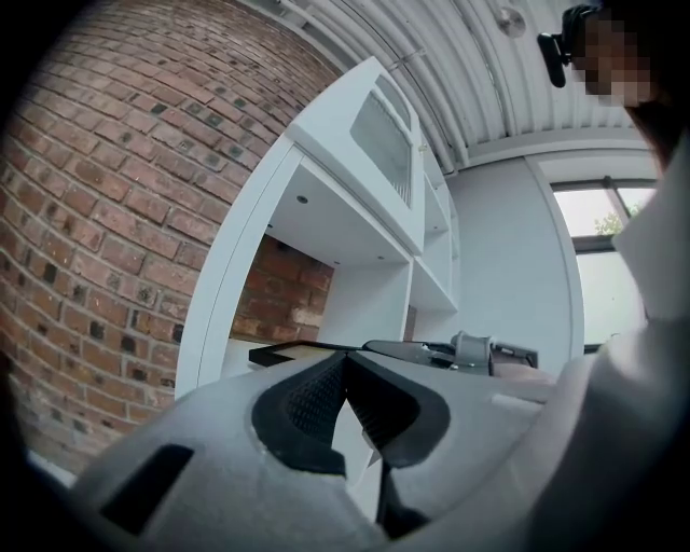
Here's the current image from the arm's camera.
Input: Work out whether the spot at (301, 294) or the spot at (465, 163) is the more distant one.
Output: spot at (465, 163)
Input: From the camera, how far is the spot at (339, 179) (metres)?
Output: 0.176
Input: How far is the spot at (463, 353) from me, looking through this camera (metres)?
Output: 0.114
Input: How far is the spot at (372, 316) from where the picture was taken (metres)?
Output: 0.323
